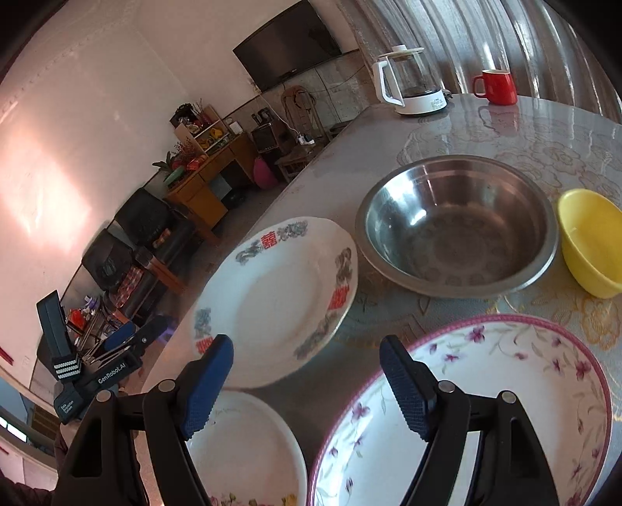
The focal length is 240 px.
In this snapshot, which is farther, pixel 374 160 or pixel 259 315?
pixel 374 160

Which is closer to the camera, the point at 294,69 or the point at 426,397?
the point at 426,397

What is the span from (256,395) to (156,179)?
9.702 ft

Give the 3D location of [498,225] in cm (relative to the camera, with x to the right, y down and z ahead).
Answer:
(18.4, -4.4, 16.9)

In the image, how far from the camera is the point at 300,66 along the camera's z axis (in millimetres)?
1497

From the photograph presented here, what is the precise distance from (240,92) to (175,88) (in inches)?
41.90

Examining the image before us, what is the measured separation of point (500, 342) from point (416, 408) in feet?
0.298

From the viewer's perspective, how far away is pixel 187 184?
2.177m

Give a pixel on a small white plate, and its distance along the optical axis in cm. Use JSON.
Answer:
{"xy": [248, 448], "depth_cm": 15.7}

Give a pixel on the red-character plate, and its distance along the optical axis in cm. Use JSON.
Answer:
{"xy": [275, 300], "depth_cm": 25.4}

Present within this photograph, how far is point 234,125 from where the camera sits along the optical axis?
2.484 meters

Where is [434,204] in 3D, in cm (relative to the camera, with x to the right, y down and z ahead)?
(13.2, -6.9, 21.3)

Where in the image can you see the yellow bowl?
[591,241]

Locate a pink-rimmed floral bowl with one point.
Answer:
[512, 369]

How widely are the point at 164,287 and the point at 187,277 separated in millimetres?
377

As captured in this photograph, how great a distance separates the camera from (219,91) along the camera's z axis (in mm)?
2093

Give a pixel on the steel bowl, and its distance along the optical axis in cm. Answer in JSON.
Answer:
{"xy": [458, 226], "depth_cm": 19.9}

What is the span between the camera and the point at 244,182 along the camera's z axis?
284.4 centimetres

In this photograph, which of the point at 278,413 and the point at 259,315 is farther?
the point at 259,315

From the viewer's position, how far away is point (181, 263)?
8.222 ft

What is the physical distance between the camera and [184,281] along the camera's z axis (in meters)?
2.347

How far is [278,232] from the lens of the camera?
0.288 meters
